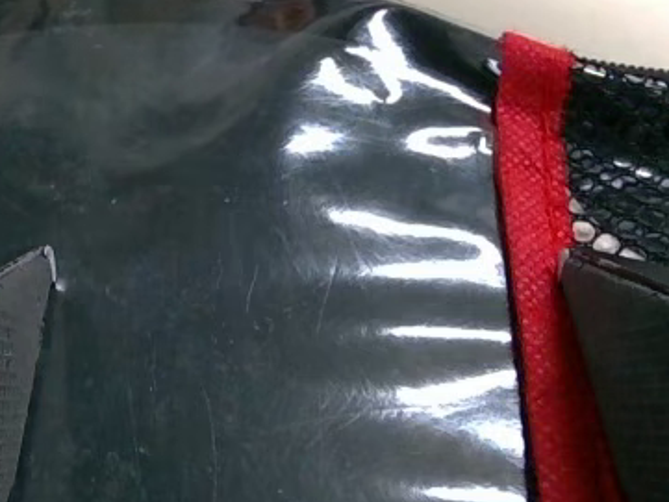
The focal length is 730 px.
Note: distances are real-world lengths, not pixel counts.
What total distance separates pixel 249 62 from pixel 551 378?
71 mm

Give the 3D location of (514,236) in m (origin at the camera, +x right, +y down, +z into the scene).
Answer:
(0.026, -0.002, 0.114)

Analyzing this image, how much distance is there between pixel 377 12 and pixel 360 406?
0.070 metres

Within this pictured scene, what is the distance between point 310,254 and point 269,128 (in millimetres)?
25

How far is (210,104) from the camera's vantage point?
4.85 inches

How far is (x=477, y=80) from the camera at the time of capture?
0.422 ft

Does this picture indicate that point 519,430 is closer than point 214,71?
Yes

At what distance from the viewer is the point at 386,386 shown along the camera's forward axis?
101 millimetres

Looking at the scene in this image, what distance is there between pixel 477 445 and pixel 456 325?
0.017 meters

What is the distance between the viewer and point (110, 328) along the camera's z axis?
10.1cm

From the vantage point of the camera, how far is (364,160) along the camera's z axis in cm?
12.0

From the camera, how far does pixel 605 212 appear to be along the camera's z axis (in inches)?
4.74

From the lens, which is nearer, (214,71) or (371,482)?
(371,482)

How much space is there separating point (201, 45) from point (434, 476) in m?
0.082

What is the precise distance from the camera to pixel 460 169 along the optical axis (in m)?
0.121

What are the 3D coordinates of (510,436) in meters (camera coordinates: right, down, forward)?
(0.022, 0.024, 0.099)

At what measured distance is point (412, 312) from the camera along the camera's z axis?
4.25 inches

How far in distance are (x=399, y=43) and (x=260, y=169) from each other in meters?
0.035

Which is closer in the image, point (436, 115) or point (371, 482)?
point (371, 482)

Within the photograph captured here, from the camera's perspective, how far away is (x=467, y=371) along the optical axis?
0.104 metres

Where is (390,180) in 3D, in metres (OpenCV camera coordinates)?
(0.008, -0.011, 0.118)
